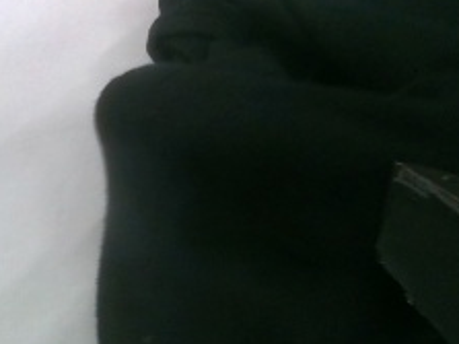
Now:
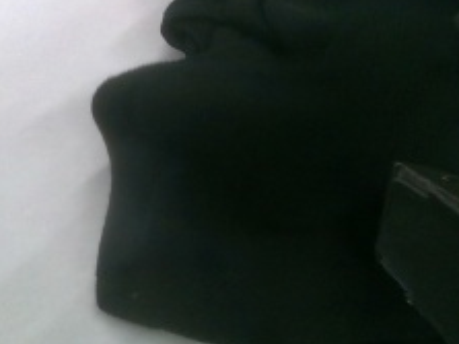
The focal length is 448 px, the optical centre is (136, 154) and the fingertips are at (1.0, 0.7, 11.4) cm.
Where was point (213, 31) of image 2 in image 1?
[206, 44]
